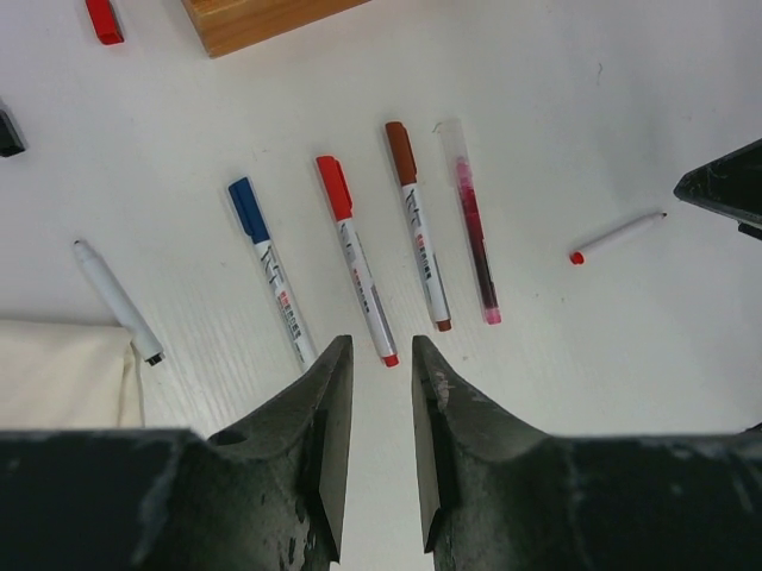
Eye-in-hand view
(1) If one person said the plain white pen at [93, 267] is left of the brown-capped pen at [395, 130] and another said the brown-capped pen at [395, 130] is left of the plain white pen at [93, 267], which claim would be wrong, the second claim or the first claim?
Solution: the second claim
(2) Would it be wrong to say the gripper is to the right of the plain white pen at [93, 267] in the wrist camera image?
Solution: no
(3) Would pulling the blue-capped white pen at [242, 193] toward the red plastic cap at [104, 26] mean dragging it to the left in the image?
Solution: yes
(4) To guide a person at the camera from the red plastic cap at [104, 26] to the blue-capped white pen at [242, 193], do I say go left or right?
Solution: right
